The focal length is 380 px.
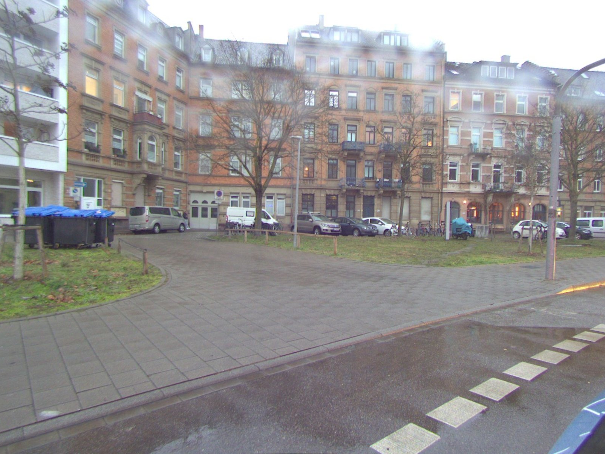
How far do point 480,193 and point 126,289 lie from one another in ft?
134

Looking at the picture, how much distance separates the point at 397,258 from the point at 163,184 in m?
26.1

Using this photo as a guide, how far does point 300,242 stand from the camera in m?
19.1

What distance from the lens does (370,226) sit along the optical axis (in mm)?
25360

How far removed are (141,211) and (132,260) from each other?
16964mm

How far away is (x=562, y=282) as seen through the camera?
30.9ft

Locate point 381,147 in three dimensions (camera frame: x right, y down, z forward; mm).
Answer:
(8200, -7927, 38995)

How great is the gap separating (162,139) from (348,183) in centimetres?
1846

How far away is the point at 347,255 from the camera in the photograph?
13329 millimetres

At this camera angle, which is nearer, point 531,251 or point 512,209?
point 531,251

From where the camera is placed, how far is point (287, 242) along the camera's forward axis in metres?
18.9

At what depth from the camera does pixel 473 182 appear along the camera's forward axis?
133 feet

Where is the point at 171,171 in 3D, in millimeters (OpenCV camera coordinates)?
(-12120, -4926, 34256)

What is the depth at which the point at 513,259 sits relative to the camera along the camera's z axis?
45.3 feet

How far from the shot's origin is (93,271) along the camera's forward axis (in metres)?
8.84

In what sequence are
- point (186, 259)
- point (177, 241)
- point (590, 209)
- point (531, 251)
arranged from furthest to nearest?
1. point (590, 209)
2. point (177, 241)
3. point (531, 251)
4. point (186, 259)

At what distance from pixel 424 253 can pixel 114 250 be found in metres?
12.0

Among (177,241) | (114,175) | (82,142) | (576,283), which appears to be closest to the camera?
(576,283)

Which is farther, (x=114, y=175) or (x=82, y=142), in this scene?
(x=114, y=175)

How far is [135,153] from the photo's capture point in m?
29.8

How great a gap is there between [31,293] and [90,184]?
22959 mm

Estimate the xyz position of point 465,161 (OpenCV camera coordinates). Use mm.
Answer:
(17433, -6762, 40444)

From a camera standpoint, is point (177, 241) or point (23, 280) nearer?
point (23, 280)
